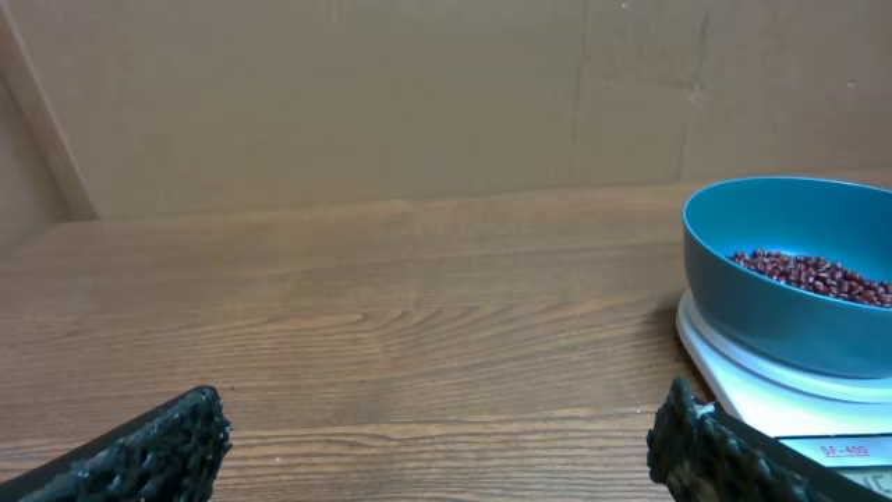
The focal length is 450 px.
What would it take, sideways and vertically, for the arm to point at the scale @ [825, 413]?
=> 21.9 centimeters to the right, then 12.6 centimeters down
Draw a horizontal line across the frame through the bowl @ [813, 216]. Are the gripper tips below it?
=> yes
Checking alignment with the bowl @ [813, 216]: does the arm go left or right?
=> right
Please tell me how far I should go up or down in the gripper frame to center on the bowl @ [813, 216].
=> 5.4 centimeters down
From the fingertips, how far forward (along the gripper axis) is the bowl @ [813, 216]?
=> 25.0 centimeters
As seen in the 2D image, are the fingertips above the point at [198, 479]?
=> yes
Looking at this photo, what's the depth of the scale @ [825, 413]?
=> 26.0 centimeters
